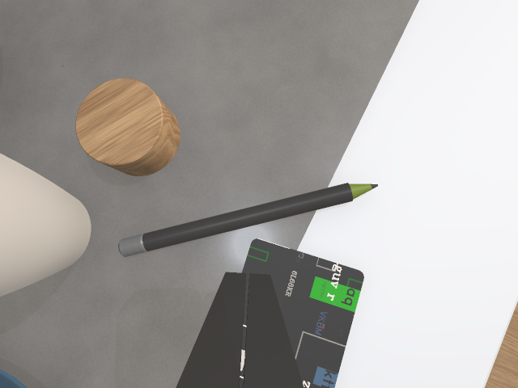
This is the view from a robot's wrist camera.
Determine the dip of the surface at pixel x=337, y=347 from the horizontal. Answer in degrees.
0

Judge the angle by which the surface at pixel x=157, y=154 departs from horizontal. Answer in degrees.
90

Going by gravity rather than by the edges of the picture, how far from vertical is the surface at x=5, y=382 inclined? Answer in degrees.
53

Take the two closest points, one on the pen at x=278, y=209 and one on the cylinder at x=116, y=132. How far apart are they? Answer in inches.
1.1

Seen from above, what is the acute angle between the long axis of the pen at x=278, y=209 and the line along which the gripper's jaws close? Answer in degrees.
17

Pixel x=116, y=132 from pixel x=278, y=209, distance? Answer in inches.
3.1

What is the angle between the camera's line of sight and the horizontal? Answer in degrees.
80

